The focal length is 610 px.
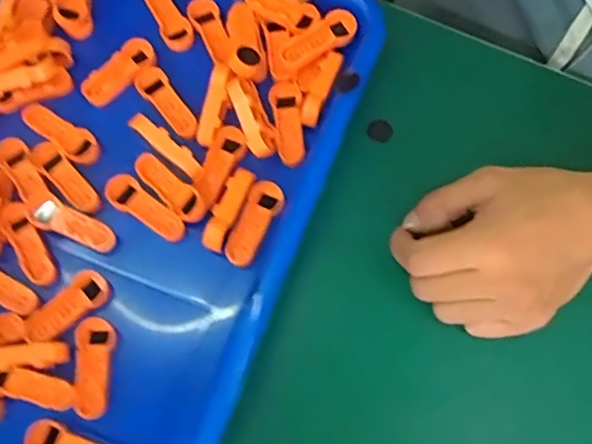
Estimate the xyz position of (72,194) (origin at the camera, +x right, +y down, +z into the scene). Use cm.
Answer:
(-13.0, -1.6, 35.4)

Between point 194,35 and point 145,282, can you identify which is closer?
point 145,282

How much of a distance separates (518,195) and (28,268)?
0.268 meters

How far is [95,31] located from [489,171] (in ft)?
0.850

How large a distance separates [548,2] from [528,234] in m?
0.230

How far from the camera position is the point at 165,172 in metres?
0.353

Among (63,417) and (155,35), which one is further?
(155,35)

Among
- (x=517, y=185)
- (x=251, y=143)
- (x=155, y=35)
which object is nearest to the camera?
(x=517, y=185)

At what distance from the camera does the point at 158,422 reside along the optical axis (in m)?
0.314

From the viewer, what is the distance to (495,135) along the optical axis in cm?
39.3

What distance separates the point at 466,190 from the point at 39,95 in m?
0.258

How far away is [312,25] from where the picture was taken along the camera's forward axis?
36.8cm

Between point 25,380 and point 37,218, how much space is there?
3.52 inches

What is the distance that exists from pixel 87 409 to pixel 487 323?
0.213 meters

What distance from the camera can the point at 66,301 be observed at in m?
0.333

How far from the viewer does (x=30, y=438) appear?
0.312 meters

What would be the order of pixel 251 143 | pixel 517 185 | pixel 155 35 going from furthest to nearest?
pixel 155 35, pixel 251 143, pixel 517 185

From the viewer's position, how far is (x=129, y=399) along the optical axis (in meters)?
0.322

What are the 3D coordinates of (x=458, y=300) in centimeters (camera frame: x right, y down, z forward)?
(8.5, 4.1, 31.7)

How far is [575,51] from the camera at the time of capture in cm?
41.9

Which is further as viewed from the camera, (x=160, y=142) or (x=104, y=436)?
(x=160, y=142)

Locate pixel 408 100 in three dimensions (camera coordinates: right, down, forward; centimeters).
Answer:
(7.5, -8.0, 40.2)

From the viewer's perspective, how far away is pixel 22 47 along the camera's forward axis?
0.358 metres
